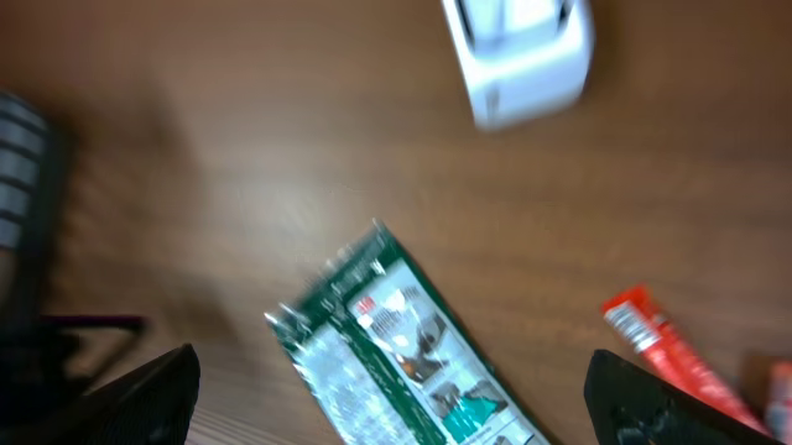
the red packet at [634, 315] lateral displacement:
right by 0.167 m
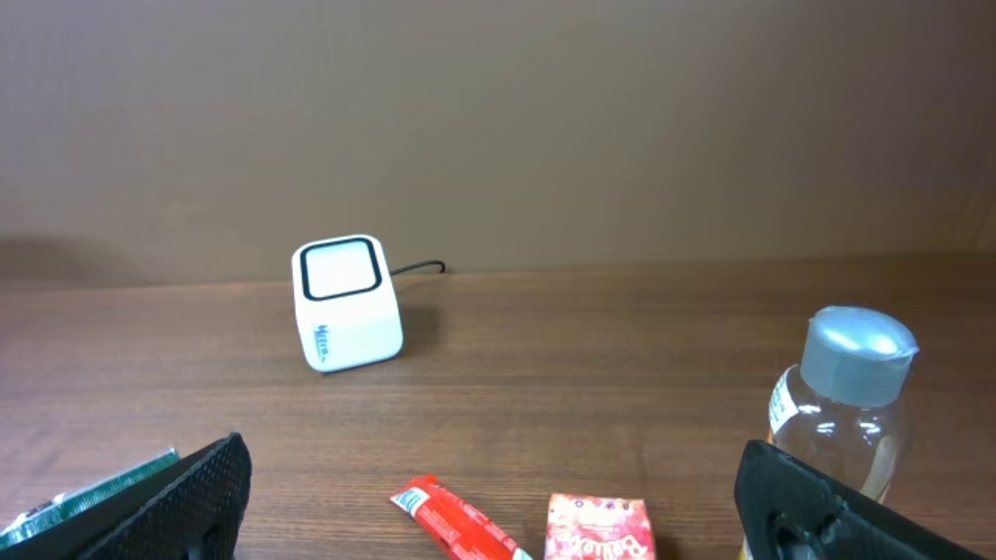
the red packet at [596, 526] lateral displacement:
right by 0.054 m
